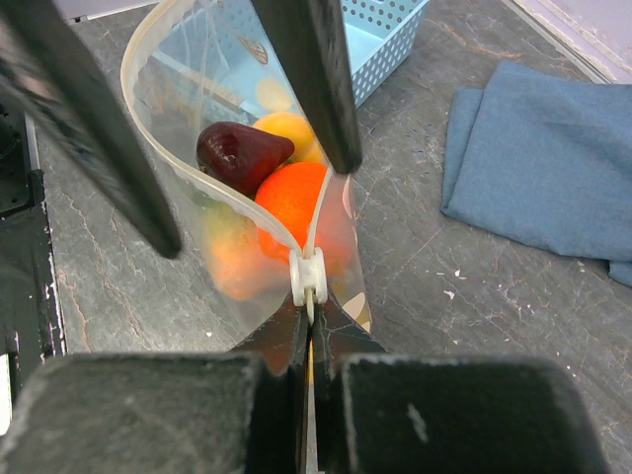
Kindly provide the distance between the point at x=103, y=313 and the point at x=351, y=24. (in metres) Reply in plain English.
Around 0.504 m, point to point.
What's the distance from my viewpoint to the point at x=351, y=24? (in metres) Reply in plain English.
That's 0.564 m.
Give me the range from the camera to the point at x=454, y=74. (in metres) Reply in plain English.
About 0.521 m.
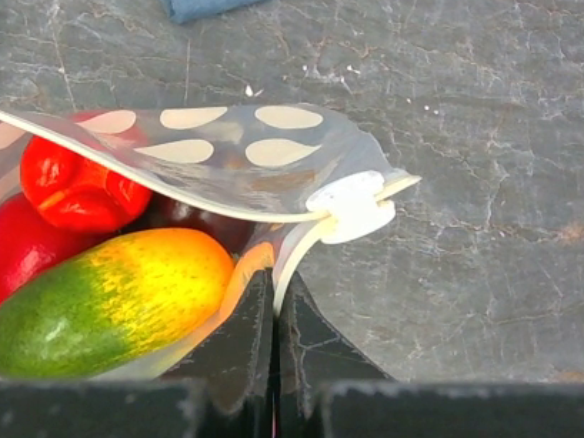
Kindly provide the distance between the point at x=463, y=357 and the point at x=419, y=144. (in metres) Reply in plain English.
Around 0.148 m, point to point.
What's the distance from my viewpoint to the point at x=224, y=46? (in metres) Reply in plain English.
That's 0.382 m.
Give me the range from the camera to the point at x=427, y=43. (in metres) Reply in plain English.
About 0.395 m.
